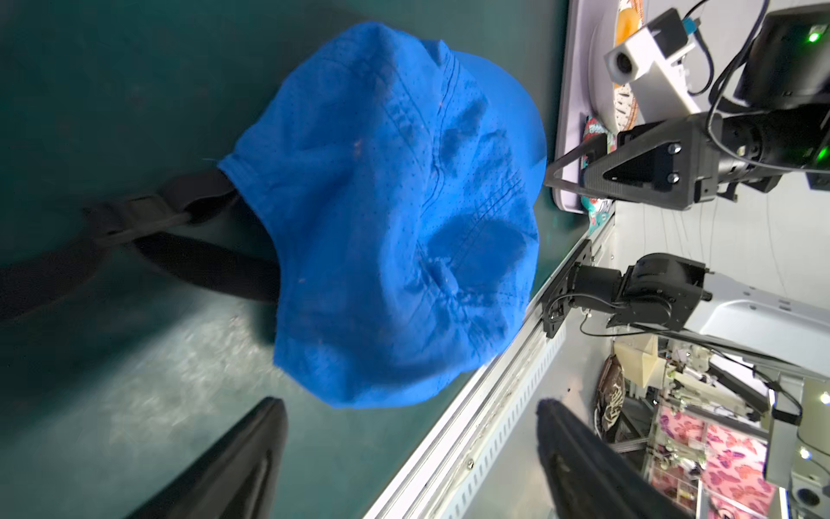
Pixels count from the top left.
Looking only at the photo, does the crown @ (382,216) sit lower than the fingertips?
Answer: no
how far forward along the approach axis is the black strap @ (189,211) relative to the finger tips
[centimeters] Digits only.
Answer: 4.8
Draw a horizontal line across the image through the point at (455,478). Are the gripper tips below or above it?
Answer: above
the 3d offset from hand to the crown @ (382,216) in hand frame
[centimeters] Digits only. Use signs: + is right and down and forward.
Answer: -1.0, -5.3, 3.2
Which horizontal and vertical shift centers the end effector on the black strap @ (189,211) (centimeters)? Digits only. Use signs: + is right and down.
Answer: -8.8, -4.9
